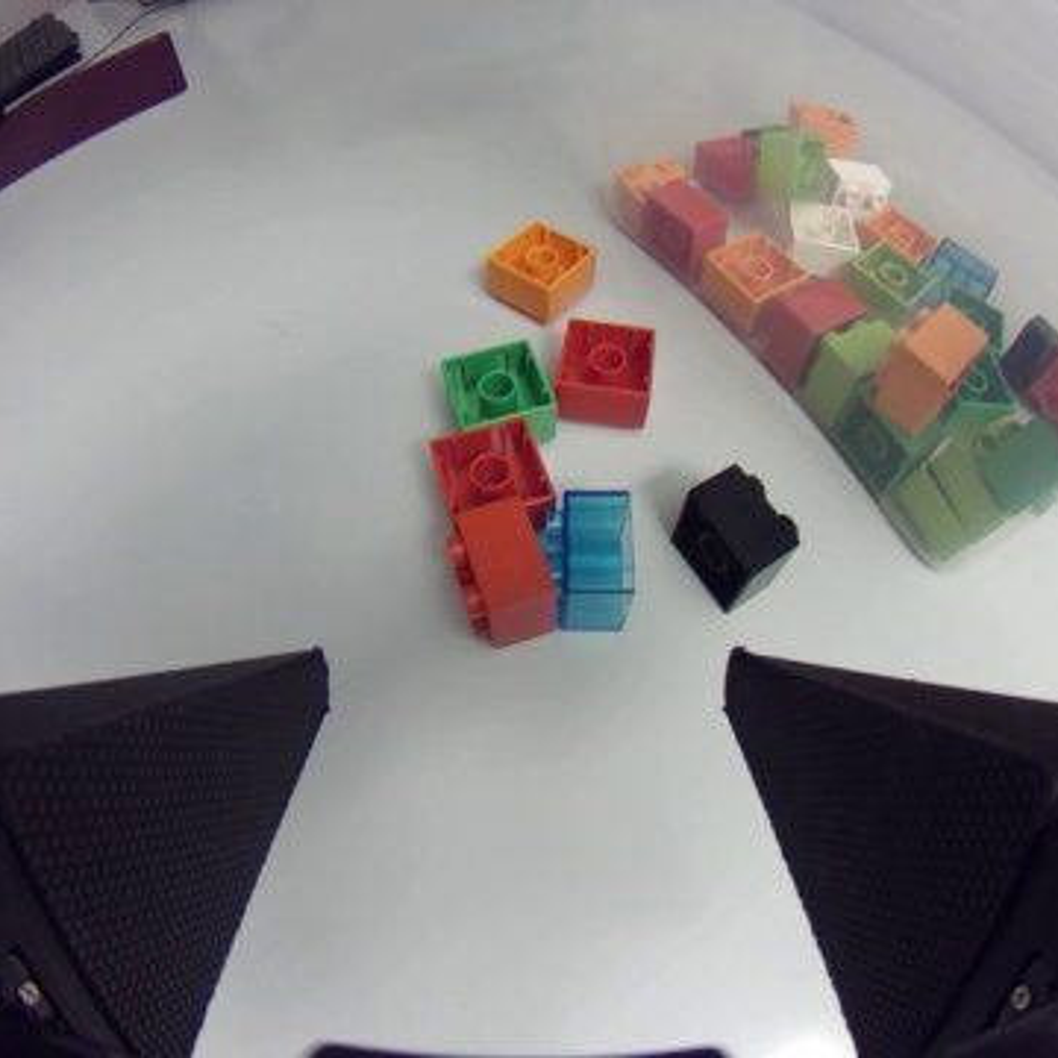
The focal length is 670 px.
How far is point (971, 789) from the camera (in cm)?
4.6
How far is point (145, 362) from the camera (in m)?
0.260
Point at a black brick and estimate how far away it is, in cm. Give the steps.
Position in the image: (736, 536)
Edges: (696, 485), (768, 581)
Size in the image = √((768 - 696)² + (581 - 485)²) = 120 px
Actual size ≈ 3.5 cm
Depth = focal length · actual size / size in the image = 670 · 3.5 / 120 = 19.5 cm
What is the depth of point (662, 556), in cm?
21.2
